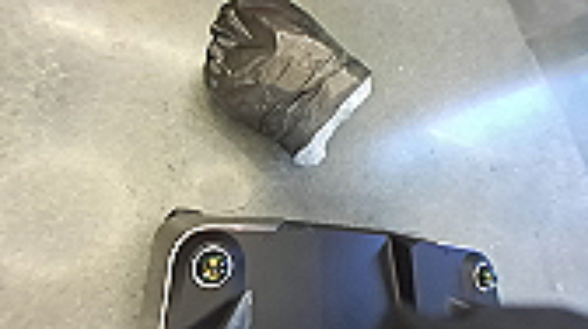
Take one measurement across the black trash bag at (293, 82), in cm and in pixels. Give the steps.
Actual size ≈ 31.0 cm
Endpoints: (214, 25), (342, 117)
Size in pixels = √((342 - 214)² + (117 - 25)²) = 158 px
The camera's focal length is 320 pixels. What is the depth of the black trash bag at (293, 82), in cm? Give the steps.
Depth = focal length × actual size / size in pixels = 320 × 31.0 / 158 = 62.8 cm
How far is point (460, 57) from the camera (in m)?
1.23
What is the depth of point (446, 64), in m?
1.19
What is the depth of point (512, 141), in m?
1.29
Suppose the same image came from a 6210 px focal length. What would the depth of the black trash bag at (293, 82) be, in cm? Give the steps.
Depth = focal length × actual size / size in pixels = 6210 × 31.0 / 158 = 1218.4 cm
